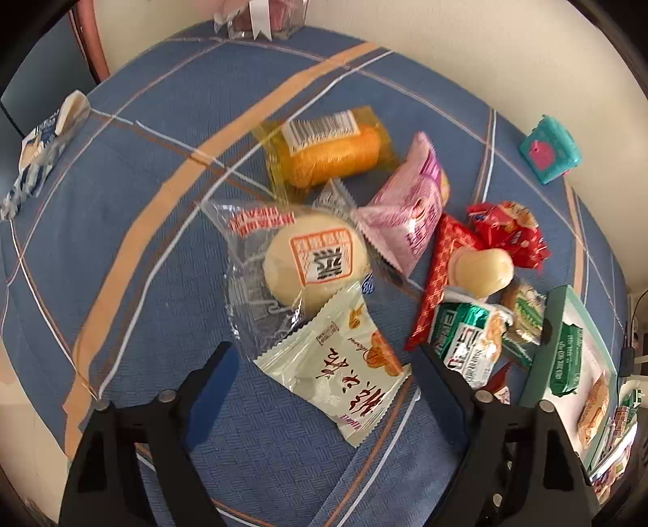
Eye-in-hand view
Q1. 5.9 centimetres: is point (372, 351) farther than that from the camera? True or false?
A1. true

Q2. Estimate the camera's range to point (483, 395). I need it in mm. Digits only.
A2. 65

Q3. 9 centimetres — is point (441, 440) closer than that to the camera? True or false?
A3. false

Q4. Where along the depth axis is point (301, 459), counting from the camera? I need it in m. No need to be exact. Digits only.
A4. 0.13

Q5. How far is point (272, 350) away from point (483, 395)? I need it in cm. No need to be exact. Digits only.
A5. 9

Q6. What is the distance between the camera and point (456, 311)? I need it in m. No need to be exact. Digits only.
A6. 0.13

